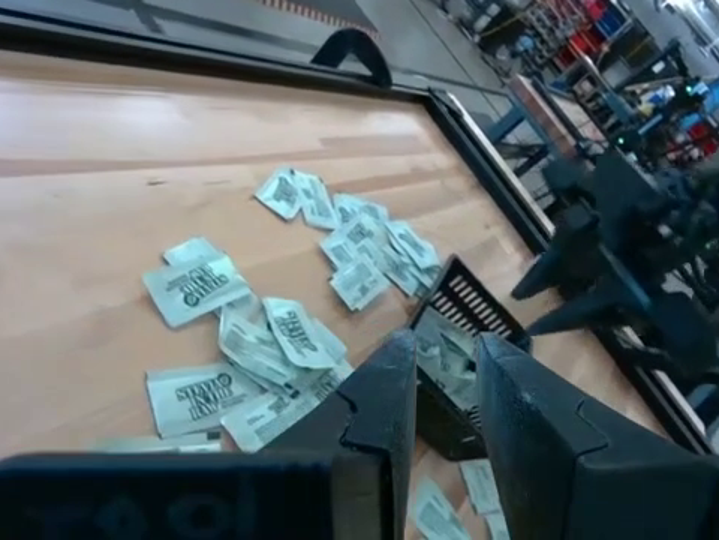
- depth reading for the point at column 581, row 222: 0.346m.
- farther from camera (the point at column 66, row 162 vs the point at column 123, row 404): The point at column 66, row 162.
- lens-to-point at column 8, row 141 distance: 0.291m.
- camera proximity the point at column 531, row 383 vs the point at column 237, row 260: The point at column 531, row 383.
